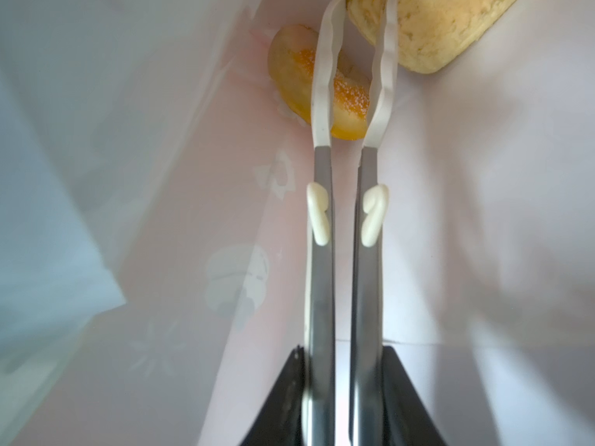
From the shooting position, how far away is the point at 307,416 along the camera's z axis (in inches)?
2.74

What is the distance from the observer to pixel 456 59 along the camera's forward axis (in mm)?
151

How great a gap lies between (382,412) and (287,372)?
29mm

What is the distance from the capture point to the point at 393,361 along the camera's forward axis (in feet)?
0.251

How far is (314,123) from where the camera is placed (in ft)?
0.364

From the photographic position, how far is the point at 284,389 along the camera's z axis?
7.4cm

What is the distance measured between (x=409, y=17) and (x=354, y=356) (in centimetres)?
16.4

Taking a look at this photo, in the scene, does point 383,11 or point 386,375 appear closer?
point 386,375

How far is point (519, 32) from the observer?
0.393 feet

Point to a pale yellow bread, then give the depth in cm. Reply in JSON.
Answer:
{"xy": [435, 25], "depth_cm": 13.5}

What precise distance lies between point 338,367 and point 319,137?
133 mm

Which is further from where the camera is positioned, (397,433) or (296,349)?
(296,349)

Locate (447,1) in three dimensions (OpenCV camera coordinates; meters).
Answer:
(0.081, -0.114, 0.126)

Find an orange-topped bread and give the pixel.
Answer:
[297,82]

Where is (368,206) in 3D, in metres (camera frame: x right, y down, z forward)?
(0.026, -0.006, 0.091)

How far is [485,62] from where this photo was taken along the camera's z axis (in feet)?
0.439

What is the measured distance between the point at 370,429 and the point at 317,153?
8.9 cm

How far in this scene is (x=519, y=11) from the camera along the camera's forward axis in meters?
0.121
